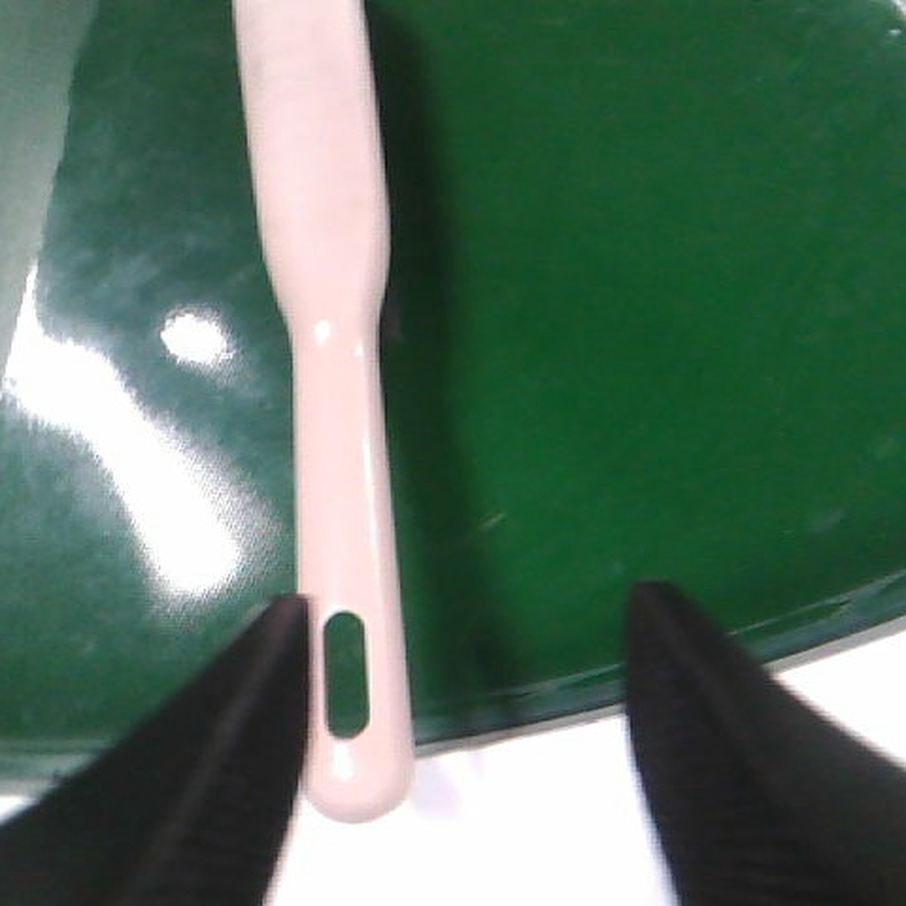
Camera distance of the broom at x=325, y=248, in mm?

The z-distance from the camera to the broom at x=325, y=248 is 267 mm.

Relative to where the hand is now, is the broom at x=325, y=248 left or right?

From the hand's current position, the broom at x=325, y=248 is to the left.

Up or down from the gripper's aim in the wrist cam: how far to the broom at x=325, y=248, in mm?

The up/down offset of the broom at x=325, y=248 from the tool axis, in the gripper's frame, is 21 mm up.

